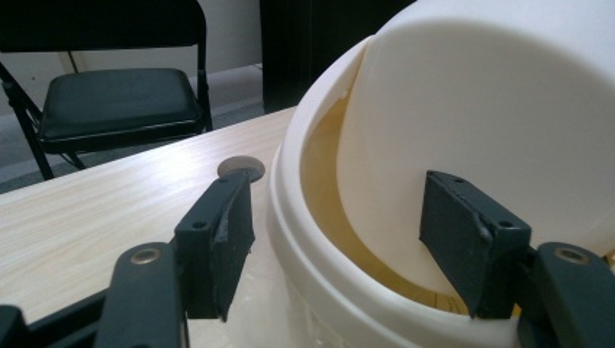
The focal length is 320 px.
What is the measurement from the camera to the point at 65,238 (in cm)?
24.8

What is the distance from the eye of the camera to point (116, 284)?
0.06 m

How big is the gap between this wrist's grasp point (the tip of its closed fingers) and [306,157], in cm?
1.6

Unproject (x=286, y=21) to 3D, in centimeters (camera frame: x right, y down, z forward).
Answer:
(-8.0, -62.4, 127.9)

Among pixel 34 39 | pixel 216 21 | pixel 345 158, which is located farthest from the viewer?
pixel 216 21

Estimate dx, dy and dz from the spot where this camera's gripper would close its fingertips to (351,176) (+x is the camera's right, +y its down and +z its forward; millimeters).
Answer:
(8, -6, 14)

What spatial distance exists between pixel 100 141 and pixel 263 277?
29.82 inches

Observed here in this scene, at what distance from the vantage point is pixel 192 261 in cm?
7.0

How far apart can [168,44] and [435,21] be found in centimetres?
79.7

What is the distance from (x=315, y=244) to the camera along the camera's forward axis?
0.09 metres

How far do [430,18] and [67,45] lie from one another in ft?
2.69

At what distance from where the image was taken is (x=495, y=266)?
6.8 cm

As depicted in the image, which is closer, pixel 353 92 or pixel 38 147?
pixel 353 92

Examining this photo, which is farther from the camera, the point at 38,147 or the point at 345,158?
the point at 38,147

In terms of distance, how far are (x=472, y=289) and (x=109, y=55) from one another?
144.4 centimetres

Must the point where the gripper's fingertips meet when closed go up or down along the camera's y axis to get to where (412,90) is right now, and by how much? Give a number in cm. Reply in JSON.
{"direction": "up", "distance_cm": 3.5}

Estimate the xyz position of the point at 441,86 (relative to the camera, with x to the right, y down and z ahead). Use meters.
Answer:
(0.043, -0.028, 0.100)

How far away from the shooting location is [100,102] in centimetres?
85.6

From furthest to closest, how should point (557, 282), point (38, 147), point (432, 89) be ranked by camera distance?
point (38, 147) → point (432, 89) → point (557, 282)

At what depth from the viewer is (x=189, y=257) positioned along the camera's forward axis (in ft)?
0.23

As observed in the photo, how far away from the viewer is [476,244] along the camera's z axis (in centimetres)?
7.2

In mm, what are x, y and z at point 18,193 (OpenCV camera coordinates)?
(-258, 18, 279)

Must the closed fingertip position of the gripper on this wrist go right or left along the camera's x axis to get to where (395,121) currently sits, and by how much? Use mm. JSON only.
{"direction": "right", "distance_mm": 21}

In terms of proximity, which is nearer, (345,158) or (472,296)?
(472,296)

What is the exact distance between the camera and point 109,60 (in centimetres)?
119.5

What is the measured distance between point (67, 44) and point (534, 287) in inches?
34.21
